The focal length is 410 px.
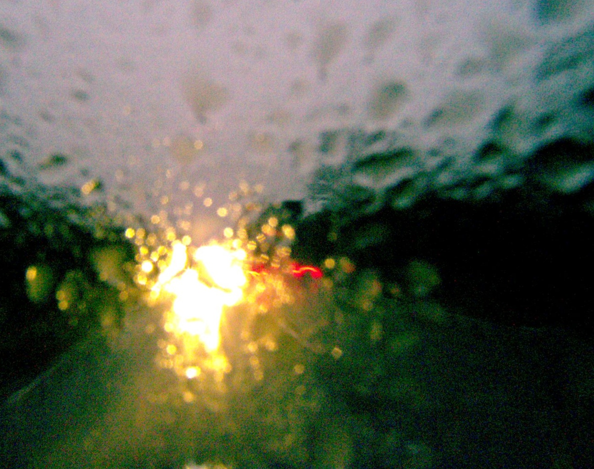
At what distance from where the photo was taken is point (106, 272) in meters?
27.6

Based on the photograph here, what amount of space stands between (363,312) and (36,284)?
44.1 feet

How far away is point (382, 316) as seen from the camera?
10974 mm

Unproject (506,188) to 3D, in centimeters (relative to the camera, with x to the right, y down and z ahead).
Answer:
(678, -148, 1617)

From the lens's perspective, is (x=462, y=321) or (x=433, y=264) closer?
(x=462, y=321)

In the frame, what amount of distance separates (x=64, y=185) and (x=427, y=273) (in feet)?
97.3

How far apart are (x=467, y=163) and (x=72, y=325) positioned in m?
19.5

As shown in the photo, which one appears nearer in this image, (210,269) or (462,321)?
(462,321)

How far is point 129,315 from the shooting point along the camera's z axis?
1135cm

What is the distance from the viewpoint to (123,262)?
31.5 meters

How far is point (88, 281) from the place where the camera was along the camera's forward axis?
21191 millimetres

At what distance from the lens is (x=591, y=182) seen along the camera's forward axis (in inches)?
571

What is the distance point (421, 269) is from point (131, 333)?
1543 centimetres

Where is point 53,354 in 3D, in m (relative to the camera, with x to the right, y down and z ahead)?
(-4.23, 2.08, 6.40)

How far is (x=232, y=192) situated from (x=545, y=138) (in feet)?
36.0

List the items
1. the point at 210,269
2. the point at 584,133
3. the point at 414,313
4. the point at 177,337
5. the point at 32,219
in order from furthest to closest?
the point at 210,269 → the point at 32,219 → the point at 584,133 → the point at 414,313 → the point at 177,337

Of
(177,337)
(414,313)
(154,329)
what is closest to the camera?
(177,337)

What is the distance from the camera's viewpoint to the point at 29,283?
1442cm

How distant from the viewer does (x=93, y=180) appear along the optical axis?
27.2 meters

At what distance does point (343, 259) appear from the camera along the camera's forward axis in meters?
30.8

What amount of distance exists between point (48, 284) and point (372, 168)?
25781mm

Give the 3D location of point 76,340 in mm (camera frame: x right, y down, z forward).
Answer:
(-4523, 2177, 7701)

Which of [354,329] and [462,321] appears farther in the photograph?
[462,321]
